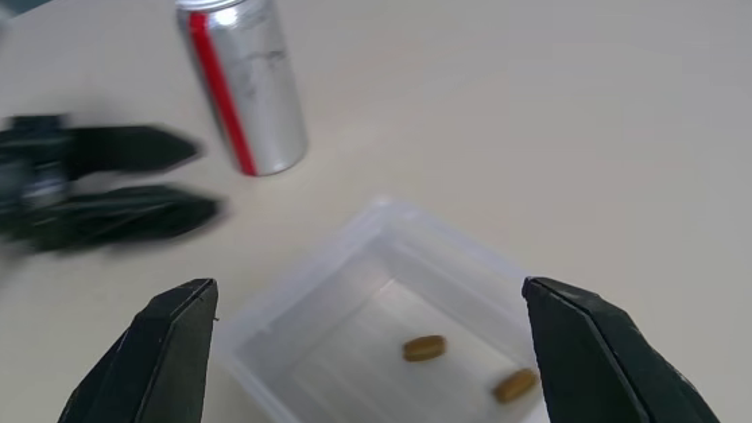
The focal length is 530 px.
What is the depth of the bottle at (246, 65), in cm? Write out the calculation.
Real size ≈ 5.6 cm
Opposite edges: (200, 83), (286, 51)
Size in the image = √((286 - 200)² + (83 - 51)²) = 92 px
Distance = focal length · real size / size in the image = 530 · 5.6 / 92 = 32.3 cm
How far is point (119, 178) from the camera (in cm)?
37.8
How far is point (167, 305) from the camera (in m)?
0.103
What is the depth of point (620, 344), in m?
0.090
